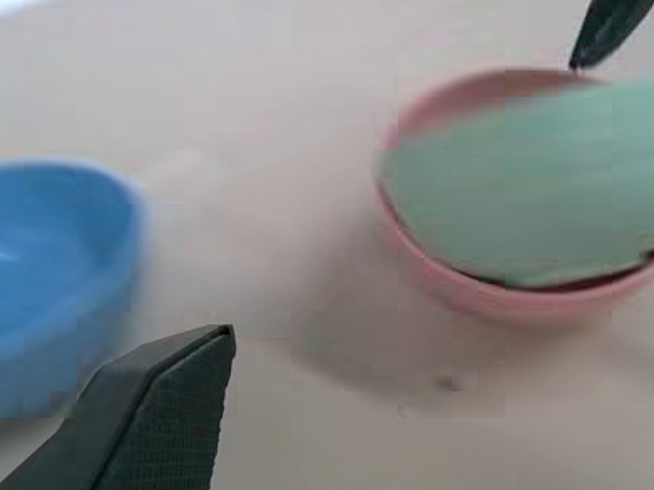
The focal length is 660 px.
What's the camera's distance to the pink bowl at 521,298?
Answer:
Around 24.9cm
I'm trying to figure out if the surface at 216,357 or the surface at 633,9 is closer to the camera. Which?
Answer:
The surface at 216,357
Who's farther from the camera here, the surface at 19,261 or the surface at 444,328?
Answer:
The surface at 19,261
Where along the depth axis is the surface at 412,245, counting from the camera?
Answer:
Around 27.3cm
